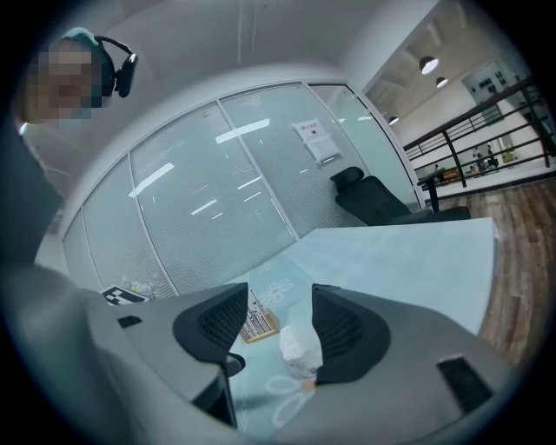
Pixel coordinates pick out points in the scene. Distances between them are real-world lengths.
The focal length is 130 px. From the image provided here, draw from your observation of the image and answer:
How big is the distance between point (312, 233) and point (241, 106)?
55.90 inches

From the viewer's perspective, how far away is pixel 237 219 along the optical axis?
97.0 centimetres

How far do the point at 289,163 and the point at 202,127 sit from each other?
0.905m

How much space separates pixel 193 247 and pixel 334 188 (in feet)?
4.309

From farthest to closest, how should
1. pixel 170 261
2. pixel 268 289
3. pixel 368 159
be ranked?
pixel 368 159
pixel 170 261
pixel 268 289

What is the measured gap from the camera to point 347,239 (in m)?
0.557

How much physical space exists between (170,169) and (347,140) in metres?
1.808

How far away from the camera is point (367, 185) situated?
39.80 inches

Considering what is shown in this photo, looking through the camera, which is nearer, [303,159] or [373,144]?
[303,159]

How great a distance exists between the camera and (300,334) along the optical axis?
9.08 inches

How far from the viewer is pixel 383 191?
945mm

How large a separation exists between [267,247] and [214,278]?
486 mm

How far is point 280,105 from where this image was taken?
1137mm

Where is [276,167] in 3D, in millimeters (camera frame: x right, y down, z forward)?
(-18, -439, 1068)

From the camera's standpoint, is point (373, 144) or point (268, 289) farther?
point (373, 144)

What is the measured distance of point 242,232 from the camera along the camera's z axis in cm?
96.8

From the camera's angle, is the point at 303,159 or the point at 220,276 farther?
the point at 303,159

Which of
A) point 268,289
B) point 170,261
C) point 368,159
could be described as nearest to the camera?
point 268,289

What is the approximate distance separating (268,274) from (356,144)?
161.5 centimetres

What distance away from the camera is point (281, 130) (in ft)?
3.641

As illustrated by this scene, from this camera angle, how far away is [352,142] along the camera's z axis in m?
1.255

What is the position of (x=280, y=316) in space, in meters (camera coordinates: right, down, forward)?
(0.004, 0.278, 0.320)

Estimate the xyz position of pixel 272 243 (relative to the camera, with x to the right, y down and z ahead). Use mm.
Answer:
(-50, 192, 996)
